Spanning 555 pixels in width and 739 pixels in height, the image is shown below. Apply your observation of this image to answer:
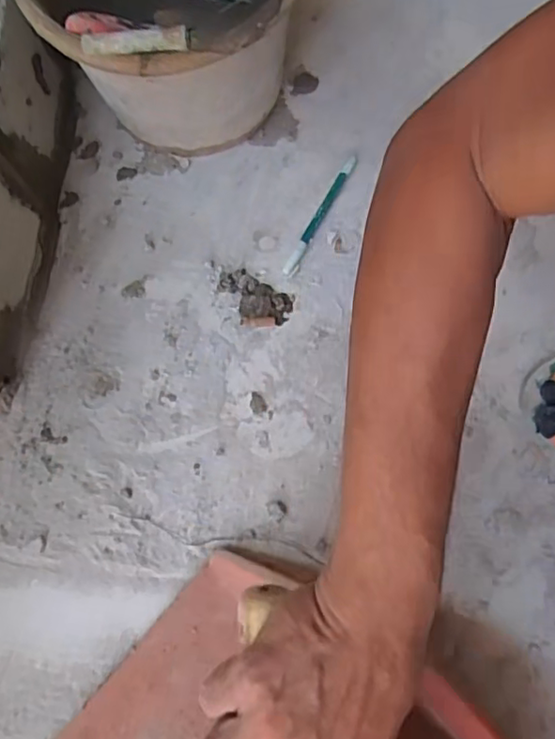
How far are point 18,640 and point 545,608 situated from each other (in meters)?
0.420

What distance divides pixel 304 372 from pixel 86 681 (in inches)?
11.97

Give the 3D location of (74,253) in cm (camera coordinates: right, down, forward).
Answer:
(-20.6, -11.9, 61.8)

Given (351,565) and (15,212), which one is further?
(15,212)

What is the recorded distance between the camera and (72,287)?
0.607 meters

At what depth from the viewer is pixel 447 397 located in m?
0.315

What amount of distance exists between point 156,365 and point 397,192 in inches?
13.07

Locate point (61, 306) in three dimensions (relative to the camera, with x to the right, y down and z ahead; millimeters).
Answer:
(-212, -63, 604)

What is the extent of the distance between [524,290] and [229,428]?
30.0cm

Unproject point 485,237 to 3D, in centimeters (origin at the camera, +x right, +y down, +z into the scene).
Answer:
(10.0, -6.4, 29.5)

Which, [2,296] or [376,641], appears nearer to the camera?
[376,641]

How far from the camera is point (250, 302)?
59.2 centimetres

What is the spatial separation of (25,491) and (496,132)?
476 millimetres

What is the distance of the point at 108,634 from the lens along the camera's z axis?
0.520 m

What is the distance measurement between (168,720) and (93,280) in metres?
0.383

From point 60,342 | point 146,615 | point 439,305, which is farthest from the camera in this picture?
point 60,342

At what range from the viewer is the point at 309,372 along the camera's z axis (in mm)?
577

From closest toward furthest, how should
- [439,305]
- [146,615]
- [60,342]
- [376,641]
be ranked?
[439,305] < [376,641] < [146,615] < [60,342]

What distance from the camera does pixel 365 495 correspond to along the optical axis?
1.067 feet

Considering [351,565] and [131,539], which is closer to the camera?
[351,565]

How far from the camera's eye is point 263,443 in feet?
1.840

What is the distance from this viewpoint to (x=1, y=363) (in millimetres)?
549

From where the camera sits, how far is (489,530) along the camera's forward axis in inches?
20.91
